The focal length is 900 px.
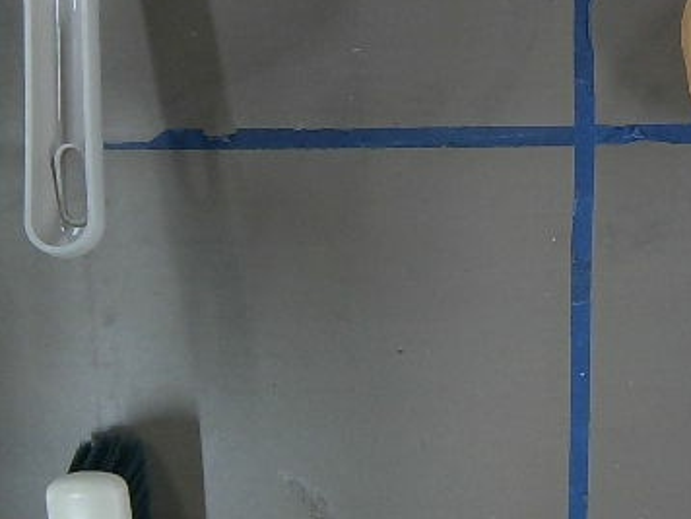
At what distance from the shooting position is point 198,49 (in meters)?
0.455

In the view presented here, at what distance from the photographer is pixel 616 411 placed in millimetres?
451

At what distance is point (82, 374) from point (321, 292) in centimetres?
13.1

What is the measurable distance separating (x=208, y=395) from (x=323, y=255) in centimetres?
9.5

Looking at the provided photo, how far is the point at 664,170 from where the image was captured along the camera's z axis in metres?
0.435

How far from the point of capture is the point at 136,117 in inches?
18.21

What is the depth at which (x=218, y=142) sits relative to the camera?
459mm

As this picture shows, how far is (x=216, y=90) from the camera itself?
456mm

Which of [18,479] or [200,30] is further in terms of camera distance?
[18,479]

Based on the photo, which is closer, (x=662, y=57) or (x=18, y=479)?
(x=662, y=57)

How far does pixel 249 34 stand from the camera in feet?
1.480

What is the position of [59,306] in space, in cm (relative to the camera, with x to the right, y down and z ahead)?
(-14.5, 2.4, 47.9)

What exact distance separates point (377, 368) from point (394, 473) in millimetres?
56

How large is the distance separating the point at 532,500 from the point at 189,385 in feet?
0.616

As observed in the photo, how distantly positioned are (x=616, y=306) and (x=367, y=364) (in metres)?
0.130

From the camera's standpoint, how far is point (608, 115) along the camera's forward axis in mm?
435

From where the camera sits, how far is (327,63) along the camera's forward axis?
17.65 inches

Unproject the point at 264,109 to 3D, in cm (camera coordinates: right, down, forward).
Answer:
(-3.9, -7.4, 45.5)

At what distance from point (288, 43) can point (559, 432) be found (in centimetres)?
23.9

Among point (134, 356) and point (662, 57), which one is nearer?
point (662, 57)

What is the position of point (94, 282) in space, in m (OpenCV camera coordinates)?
(-0.127, 0.012, 0.475)
